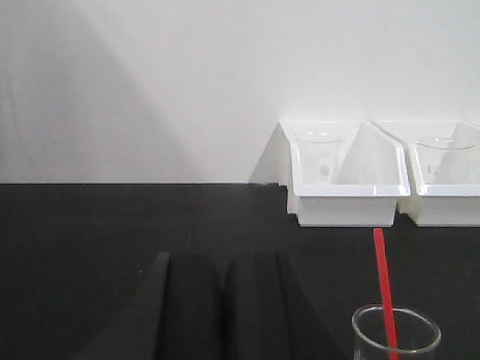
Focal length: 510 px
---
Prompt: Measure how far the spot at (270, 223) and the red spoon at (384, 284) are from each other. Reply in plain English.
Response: 33 cm

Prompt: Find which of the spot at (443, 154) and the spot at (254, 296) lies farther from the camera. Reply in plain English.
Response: Farther: the spot at (443, 154)

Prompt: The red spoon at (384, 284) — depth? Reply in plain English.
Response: The depth is 39 cm.

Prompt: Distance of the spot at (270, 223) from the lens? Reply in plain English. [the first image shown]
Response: About 72 cm.

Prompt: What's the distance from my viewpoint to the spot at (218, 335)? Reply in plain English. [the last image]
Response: Its depth is about 9 cm.

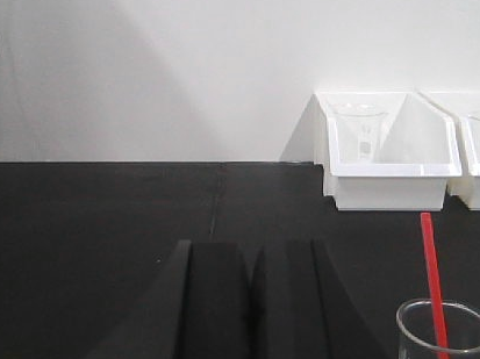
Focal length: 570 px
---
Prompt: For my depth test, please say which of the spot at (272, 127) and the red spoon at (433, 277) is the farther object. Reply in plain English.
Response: The spot at (272, 127) is farther.

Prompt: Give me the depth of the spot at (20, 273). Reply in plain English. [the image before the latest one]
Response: I'd say 57 cm.

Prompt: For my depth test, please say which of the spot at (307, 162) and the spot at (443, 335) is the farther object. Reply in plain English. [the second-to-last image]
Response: That's the spot at (307, 162).

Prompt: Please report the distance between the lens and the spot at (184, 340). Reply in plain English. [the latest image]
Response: Roughly 9 cm from the viewpoint.

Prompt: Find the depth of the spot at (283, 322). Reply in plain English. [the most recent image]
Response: I'd say 9 cm.

